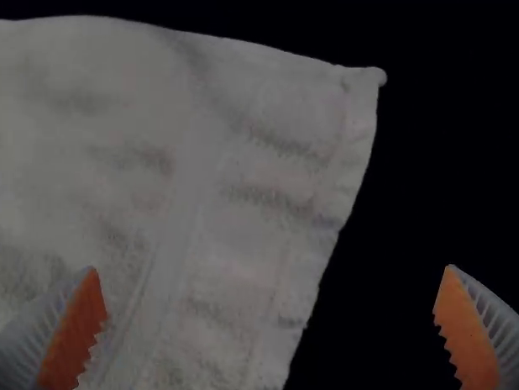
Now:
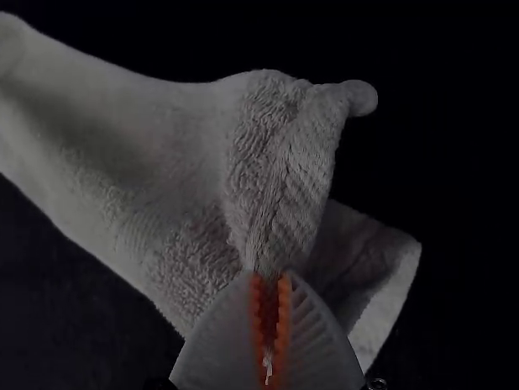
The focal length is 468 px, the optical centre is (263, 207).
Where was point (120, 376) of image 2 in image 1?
out of view
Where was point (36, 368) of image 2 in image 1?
out of view
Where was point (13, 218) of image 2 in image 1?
out of view
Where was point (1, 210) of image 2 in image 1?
out of view
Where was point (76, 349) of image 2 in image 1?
out of view
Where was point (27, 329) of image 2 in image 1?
out of view
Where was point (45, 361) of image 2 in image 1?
out of view
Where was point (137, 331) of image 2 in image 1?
out of view
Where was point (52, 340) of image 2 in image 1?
out of view
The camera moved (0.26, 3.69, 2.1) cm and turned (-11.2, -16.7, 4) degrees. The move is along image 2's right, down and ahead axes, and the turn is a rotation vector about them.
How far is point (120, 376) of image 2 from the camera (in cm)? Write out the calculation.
Match in image 1: out of view, so can't triangulate
Depth by eye ≈ 27.6 cm
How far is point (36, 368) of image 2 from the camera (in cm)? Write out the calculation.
Match in image 1: out of view, so can't triangulate
Depth by eye ≈ 34.1 cm
